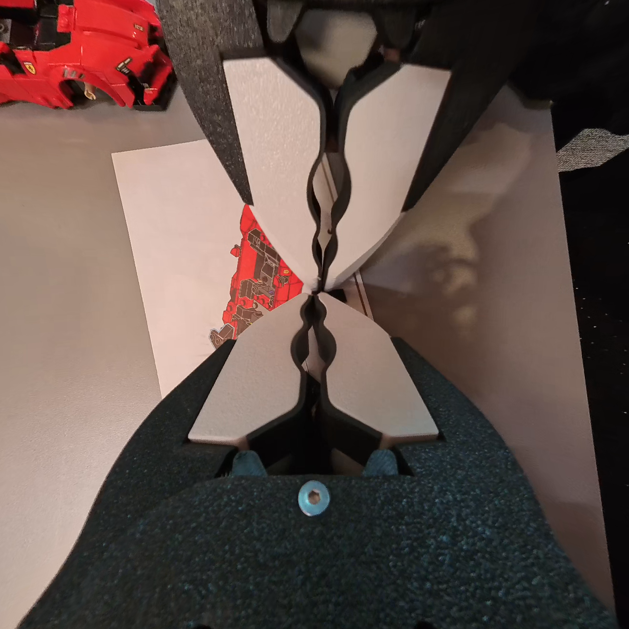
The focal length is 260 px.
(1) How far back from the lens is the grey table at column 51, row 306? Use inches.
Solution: 6 inches
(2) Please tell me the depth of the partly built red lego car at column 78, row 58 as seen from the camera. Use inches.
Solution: 5 inches
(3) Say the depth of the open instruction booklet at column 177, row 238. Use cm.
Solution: 16 centimeters
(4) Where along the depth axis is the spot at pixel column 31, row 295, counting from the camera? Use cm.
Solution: 15 centimeters
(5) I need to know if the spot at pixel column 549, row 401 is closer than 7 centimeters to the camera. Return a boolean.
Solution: False
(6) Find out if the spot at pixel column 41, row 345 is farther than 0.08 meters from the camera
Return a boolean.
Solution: True
